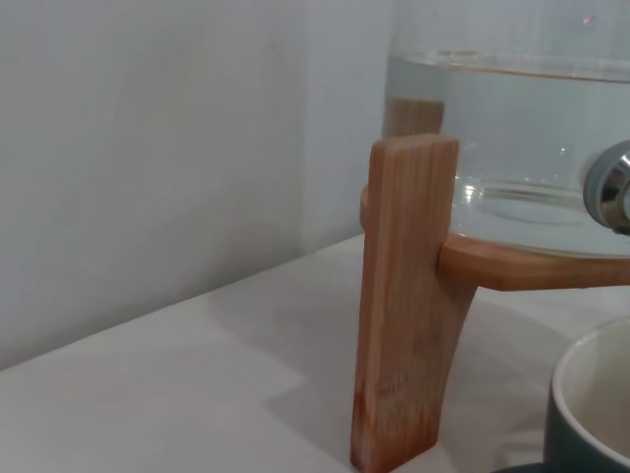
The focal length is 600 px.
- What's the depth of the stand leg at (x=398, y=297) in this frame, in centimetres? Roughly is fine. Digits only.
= 23
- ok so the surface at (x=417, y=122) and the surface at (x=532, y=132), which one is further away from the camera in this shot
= surface at (x=417, y=122)
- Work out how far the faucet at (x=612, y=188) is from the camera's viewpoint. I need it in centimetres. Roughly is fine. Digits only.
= 21
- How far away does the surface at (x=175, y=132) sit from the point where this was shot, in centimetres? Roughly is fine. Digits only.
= 38
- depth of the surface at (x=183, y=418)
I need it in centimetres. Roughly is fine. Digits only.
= 29
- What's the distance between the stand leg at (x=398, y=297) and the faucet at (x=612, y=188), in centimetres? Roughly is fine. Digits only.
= 8
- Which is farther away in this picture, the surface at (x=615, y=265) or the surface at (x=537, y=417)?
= surface at (x=537, y=417)
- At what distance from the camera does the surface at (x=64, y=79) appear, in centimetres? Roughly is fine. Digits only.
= 32
